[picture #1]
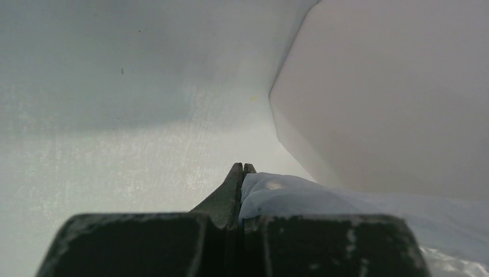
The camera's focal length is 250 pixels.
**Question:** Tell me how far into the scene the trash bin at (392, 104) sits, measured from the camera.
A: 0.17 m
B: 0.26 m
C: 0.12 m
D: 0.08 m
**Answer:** C

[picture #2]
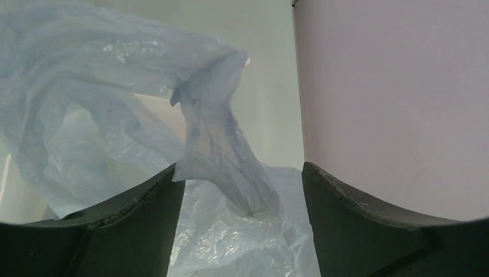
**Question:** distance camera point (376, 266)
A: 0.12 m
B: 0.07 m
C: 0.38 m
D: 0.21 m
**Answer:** B

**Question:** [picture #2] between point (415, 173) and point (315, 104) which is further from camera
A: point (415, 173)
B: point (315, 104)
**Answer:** B

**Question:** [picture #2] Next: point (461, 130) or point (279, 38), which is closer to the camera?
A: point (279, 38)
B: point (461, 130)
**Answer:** B

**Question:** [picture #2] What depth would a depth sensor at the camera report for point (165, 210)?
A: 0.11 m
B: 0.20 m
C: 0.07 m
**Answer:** A

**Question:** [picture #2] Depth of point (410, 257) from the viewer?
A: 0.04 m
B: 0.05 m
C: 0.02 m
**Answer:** B

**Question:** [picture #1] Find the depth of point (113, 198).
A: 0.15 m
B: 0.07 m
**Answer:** A

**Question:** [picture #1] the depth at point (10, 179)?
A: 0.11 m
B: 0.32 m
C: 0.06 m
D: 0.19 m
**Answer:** A

